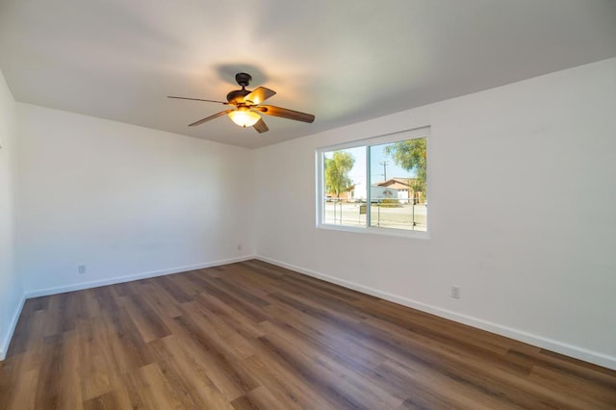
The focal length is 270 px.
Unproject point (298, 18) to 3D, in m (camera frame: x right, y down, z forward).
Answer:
(-0.06, -1.17, 1.69)

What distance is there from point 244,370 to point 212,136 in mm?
3854

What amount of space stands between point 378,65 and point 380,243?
214 cm

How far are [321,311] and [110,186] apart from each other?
361 centimetres

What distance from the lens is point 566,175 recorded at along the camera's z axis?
2.23 meters

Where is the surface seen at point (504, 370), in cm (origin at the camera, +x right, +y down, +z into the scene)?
(150, 126, 206)

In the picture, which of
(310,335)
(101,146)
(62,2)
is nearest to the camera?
(62,2)

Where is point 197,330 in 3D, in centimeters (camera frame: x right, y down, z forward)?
(-109, 125, 268)

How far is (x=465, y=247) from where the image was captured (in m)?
2.79

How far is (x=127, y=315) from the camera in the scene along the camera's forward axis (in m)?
3.03

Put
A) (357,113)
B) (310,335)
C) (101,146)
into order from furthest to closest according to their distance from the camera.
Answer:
(101,146), (357,113), (310,335)

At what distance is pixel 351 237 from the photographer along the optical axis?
3906 mm

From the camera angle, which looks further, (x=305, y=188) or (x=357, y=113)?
(x=305, y=188)

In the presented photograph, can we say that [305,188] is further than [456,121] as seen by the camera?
Yes

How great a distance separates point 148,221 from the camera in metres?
4.43

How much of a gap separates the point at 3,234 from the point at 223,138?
3081 millimetres

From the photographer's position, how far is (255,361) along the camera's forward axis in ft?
7.15

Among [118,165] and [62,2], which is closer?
[62,2]

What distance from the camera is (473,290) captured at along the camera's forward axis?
107 inches

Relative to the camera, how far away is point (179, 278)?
439 centimetres

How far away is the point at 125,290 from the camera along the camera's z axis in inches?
151

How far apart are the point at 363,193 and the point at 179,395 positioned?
120 inches

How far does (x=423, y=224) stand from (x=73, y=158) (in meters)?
4.78
